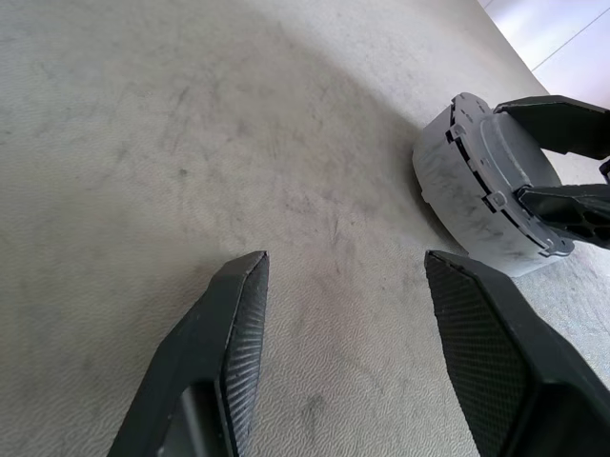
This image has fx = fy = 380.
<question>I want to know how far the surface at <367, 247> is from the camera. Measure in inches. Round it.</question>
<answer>4 inches</answer>
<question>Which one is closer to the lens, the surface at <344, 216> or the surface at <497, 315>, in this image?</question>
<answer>the surface at <497, 315></answer>
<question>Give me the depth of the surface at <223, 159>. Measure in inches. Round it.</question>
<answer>4 inches</answer>
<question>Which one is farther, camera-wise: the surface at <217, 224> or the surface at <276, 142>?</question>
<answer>the surface at <276, 142></answer>
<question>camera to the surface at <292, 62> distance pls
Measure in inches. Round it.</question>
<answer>6 inches</answer>
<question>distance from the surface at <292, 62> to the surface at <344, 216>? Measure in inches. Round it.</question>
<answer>3 inches</answer>
